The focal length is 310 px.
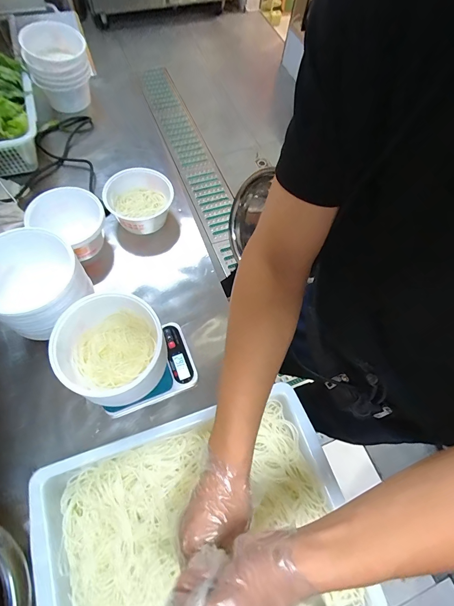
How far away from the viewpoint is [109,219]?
2.602ft

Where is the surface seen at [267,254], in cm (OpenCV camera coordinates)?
(4.2, -5.1, 33.0)

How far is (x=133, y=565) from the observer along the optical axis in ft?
1.387

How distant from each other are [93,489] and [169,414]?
0.615ft

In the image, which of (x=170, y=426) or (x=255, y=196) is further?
(x=255, y=196)

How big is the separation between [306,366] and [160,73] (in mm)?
2145

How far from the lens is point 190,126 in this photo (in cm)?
198.0

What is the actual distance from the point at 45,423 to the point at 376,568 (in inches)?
22.78

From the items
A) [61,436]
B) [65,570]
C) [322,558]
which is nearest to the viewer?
[322,558]

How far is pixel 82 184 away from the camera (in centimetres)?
84.6

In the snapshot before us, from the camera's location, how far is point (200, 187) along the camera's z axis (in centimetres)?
179.4

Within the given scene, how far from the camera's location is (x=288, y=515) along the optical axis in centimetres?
45.9

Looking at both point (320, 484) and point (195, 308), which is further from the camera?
point (195, 308)

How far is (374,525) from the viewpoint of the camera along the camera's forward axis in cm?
26.6

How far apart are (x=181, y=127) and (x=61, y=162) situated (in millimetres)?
1331

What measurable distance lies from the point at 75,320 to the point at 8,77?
0.673 m

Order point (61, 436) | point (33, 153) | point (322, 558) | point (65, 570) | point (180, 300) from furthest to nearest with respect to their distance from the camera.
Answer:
point (33, 153)
point (180, 300)
point (61, 436)
point (65, 570)
point (322, 558)

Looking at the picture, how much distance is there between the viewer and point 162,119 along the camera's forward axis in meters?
1.906

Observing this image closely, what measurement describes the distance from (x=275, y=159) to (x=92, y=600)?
6.673ft

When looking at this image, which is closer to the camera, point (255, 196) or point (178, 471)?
point (178, 471)

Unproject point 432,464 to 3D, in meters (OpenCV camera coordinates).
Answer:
(0.192, 0.151, 0.294)

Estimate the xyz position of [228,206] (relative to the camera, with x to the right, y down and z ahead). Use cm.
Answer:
(0.6, -55.1, 179.5)

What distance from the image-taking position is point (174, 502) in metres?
0.441
